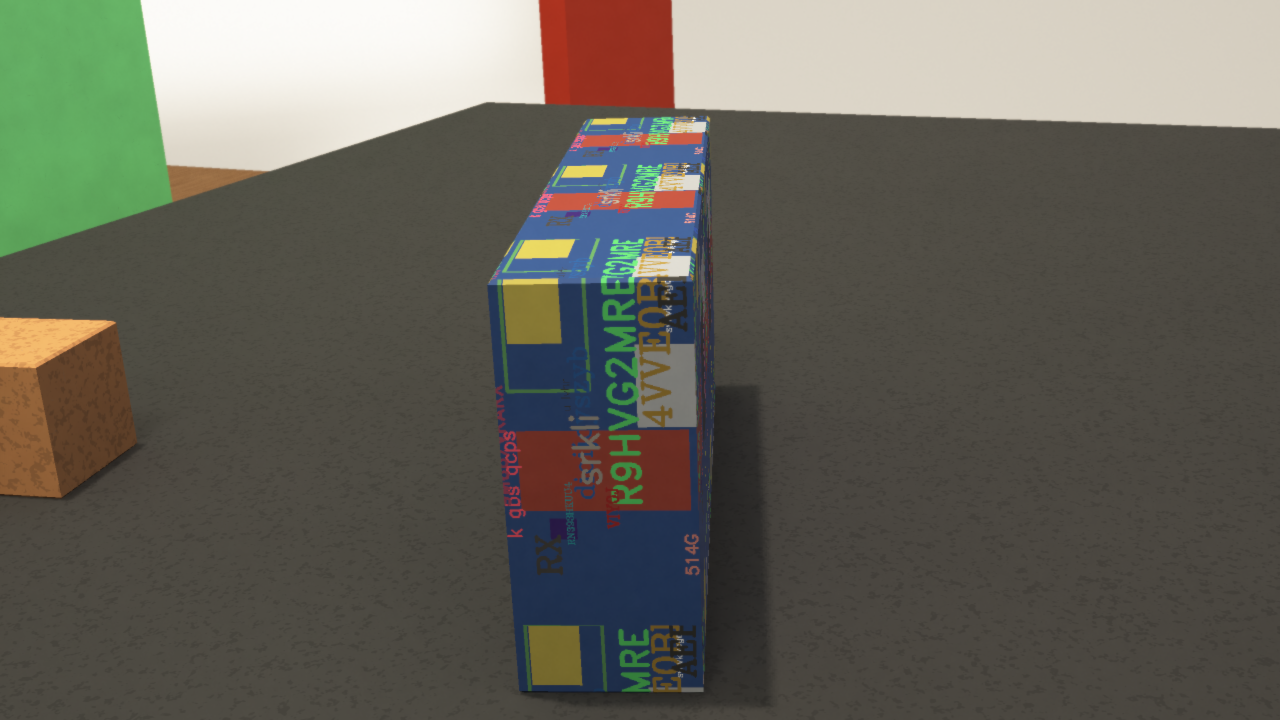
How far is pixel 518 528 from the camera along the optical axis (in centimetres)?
26.9

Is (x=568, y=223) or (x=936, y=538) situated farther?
(x=936, y=538)

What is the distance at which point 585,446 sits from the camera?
0.26 metres

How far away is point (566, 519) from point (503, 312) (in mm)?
44

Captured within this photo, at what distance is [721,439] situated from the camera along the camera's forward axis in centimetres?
40.4

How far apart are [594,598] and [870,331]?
0.24 meters

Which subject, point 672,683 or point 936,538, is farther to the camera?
point 936,538

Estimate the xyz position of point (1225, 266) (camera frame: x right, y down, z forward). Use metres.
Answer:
(0.238, -0.038, 0.552)

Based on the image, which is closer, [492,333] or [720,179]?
[492,333]

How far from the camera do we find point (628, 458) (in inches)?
10.32

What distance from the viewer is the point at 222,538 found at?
0.35 metres

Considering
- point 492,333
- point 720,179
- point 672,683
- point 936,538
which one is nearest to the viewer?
point 492,333

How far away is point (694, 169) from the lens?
33.9 centimetres

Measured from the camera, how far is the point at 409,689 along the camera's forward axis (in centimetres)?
28.5

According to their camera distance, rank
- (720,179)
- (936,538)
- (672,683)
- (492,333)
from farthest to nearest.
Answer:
1. (720,179)
2. (936,538)
3. (672,683)
4. (492,333)

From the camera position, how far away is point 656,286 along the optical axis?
25.0 cm

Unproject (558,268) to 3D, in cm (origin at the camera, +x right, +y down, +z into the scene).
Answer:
(-1.5, -1.7, 25.8)

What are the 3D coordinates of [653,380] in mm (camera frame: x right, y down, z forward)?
(3, 4, 256)

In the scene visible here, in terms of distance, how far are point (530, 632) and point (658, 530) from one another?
35 mm

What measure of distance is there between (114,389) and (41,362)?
0.115 ft

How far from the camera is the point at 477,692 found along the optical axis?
0.929 feet

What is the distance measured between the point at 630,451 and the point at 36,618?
0.16 metres
